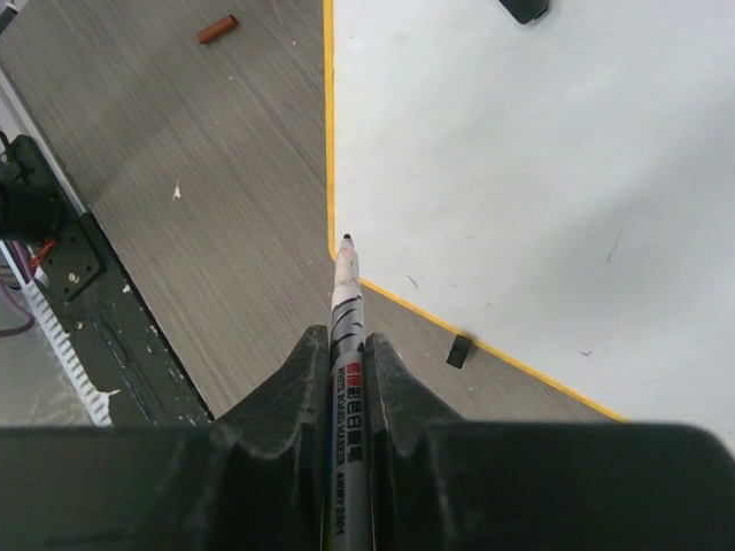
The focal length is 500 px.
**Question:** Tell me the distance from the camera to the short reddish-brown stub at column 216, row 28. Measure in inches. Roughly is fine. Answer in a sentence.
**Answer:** The distance between the lens and the short reddish-brown stub at column 216, row 28 is 19 inches.

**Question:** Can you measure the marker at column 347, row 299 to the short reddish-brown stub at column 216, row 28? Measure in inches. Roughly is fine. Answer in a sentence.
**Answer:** distance from the marker at column 347, row 299 to the short reddish-brown stub at column 216, row 28 is roughly 17 inches

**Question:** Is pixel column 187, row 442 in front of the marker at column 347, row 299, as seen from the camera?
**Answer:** Yes.

